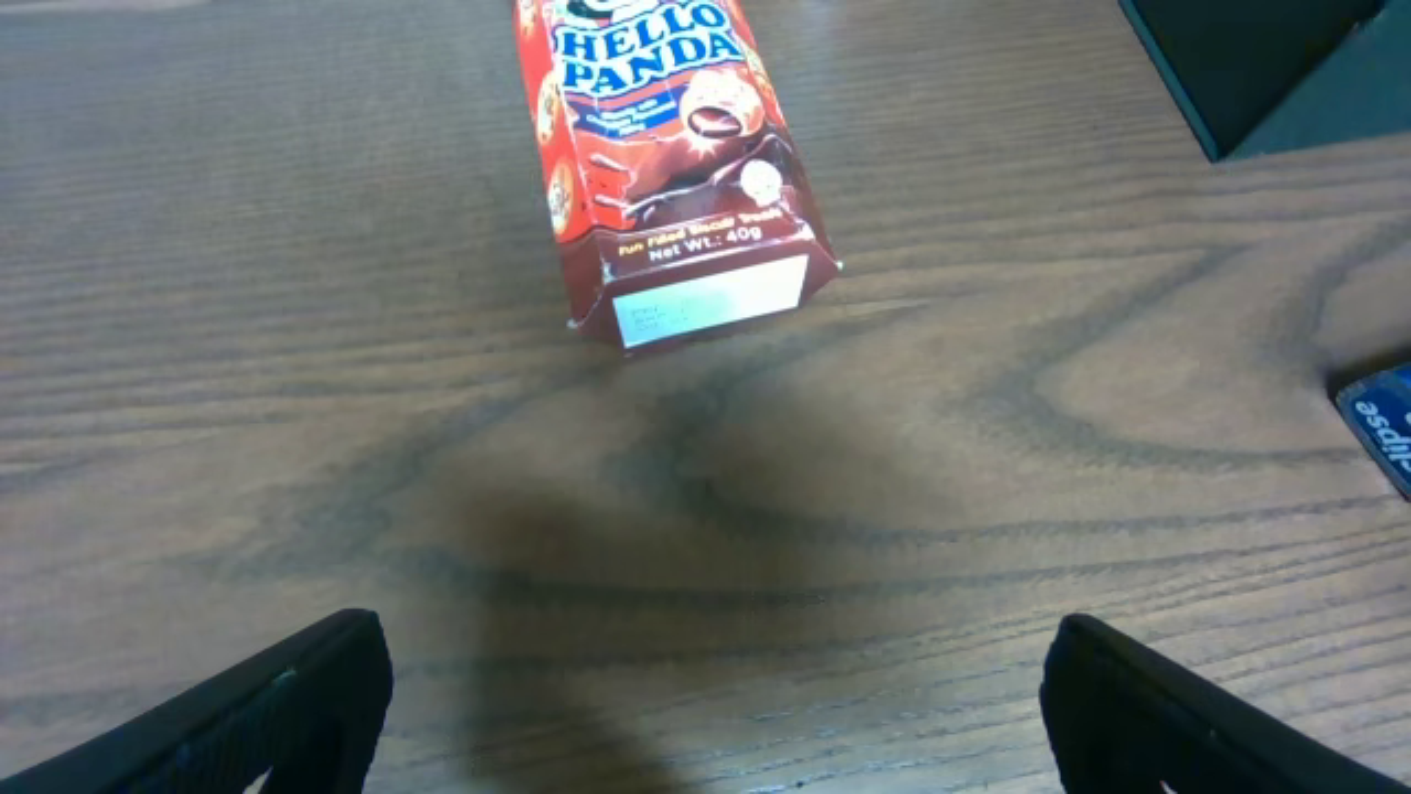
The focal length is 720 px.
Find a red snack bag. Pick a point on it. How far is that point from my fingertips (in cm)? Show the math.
Where the fingertips would meet: pixel (702, 649), depth ≈ 9.5 cm
Red snack bag: pixel (684, 210), depth ≈ 19.2 cm
Ahead = object depth - fingertip depth = 19.2 - 9.5 = 9.7 cm
Right of the fingertips ≈ -0.6 cm
Down from the fingertips ≈ -8.3 cm
Total distance = √(ahead² + right² + down²) = √(9.7² + (-0.6)² + (-8.3)²) = 12.8 cm
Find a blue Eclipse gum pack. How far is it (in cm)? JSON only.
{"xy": [1374, 400], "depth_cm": 21.4}
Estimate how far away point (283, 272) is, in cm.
22.9
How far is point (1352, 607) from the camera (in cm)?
20.0
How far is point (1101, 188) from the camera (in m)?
0.25
